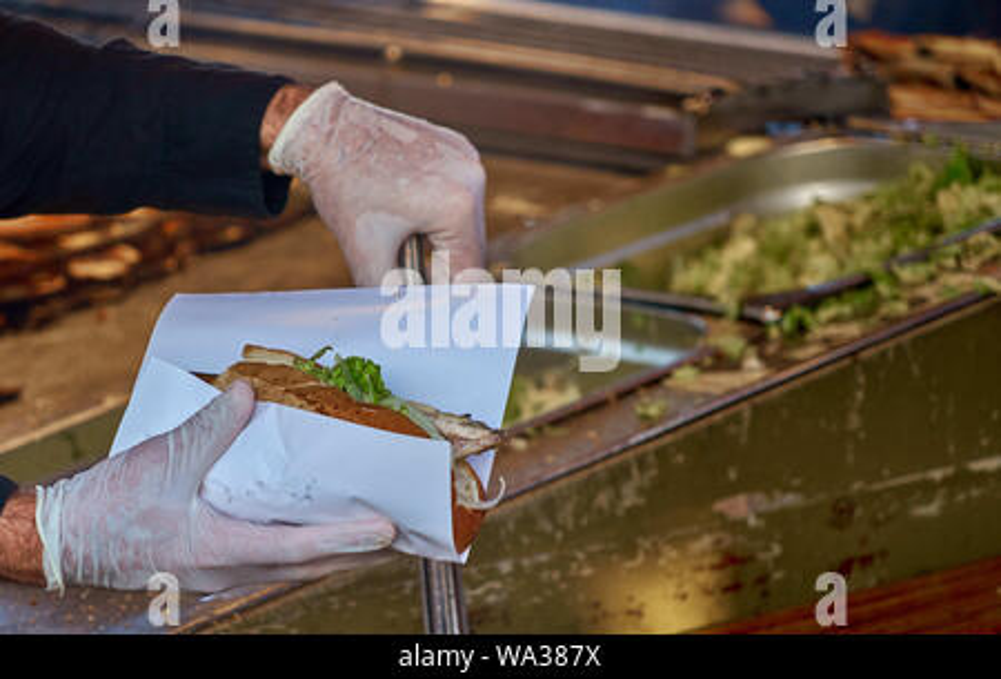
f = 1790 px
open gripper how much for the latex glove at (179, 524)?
My estimate is 8.8 centimeters.

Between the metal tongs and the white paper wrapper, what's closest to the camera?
The closer one is the white paper wrapper.

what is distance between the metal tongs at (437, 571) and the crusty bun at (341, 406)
Around 22.4 centimeters, point to point.

